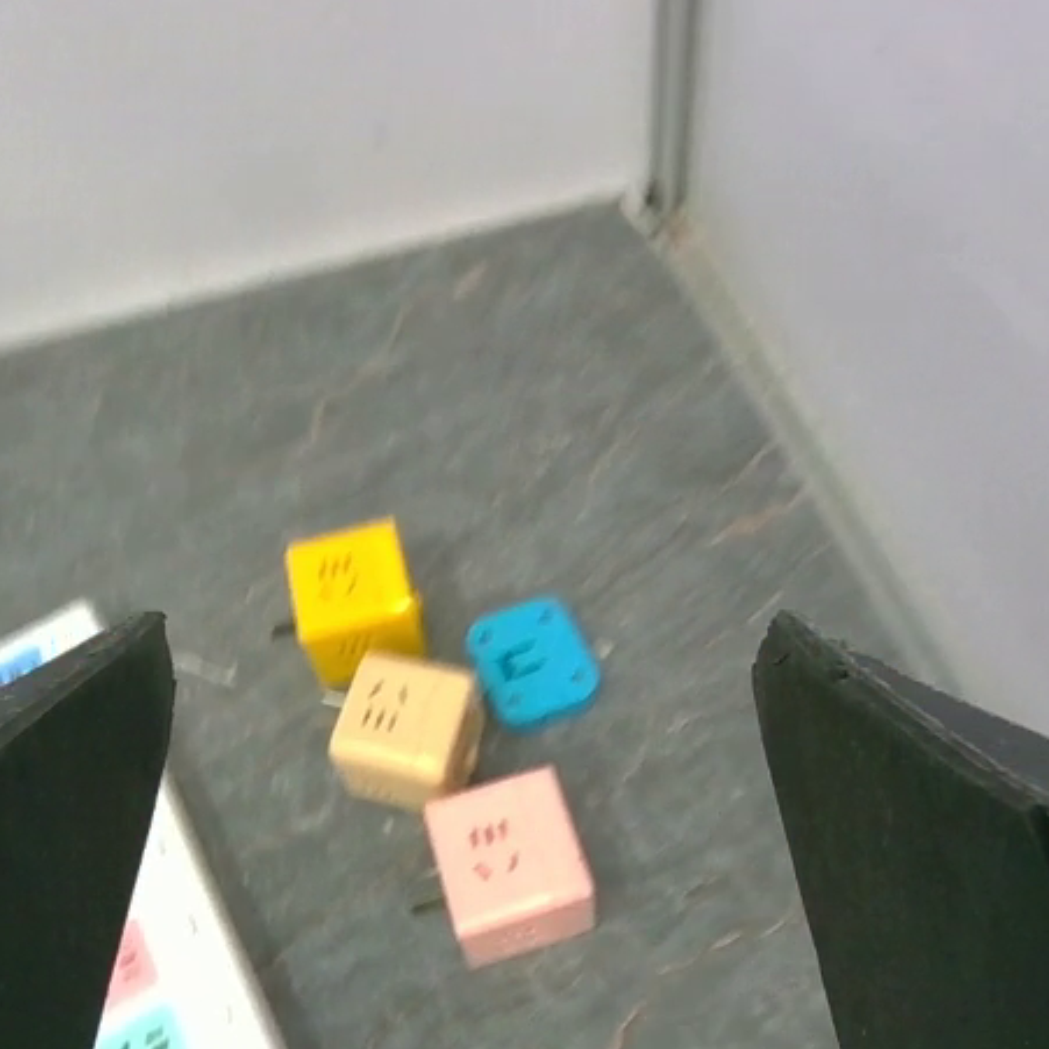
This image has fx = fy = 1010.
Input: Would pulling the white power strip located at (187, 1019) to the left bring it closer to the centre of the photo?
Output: no
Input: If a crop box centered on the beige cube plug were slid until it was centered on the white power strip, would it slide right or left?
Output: left
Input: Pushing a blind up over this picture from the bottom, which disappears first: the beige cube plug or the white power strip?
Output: the white power strip
